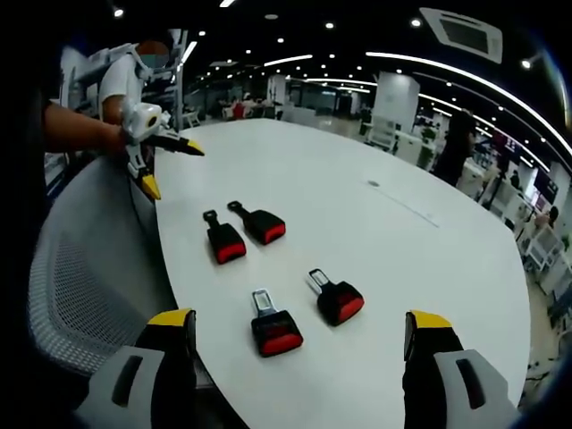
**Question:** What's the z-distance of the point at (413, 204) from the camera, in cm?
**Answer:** 52.2cm

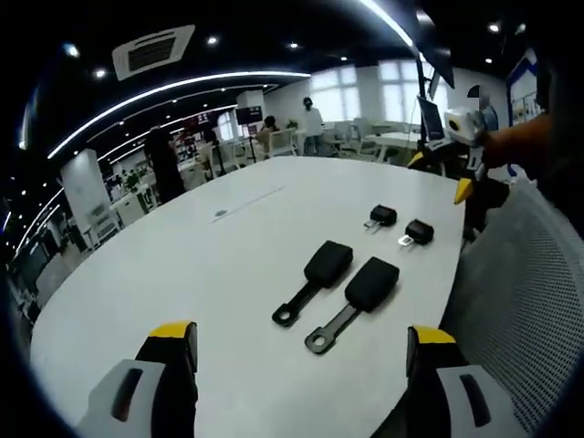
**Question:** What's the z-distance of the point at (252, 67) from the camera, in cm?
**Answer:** 361.0cm

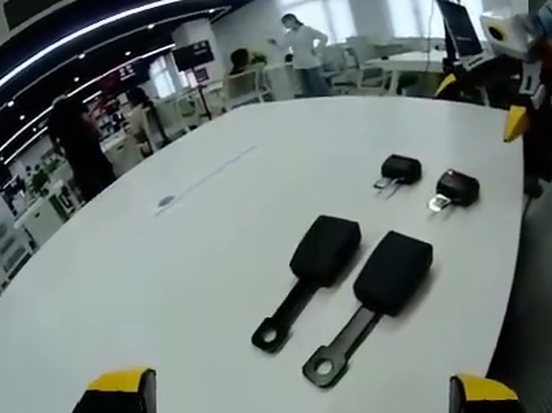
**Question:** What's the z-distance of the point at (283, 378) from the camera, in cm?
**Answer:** 19.9cm

